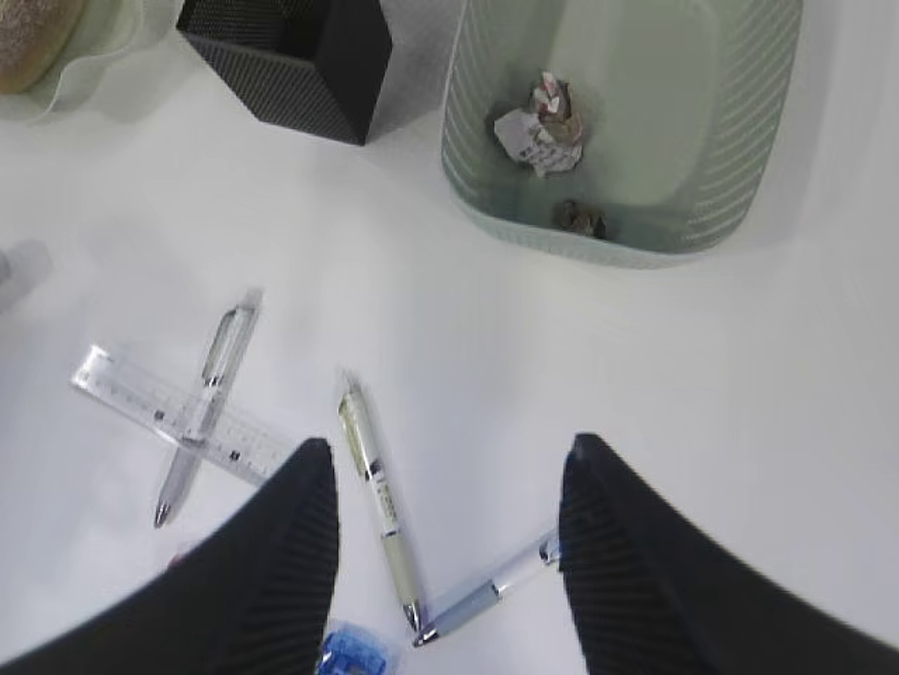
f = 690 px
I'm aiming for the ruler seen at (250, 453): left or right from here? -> left
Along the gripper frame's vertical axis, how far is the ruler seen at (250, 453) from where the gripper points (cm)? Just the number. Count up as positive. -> -17.2
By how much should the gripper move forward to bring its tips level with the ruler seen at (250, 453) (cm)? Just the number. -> 23.9
